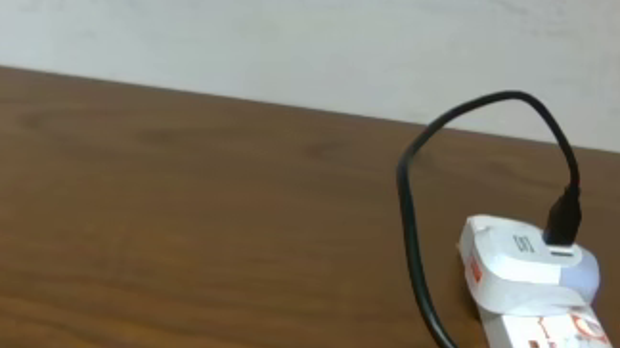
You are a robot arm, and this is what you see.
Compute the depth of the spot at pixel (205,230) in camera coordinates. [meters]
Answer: 0.415 m from the camera.
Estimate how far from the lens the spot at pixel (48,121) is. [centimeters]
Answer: I'd say 51.9 cm.
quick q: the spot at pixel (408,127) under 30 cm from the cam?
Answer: No
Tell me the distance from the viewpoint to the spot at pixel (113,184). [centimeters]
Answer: I'd estimate 44.8 cm.
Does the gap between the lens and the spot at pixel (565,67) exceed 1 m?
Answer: No
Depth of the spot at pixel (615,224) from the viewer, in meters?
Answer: About 0.504 m from the camera.
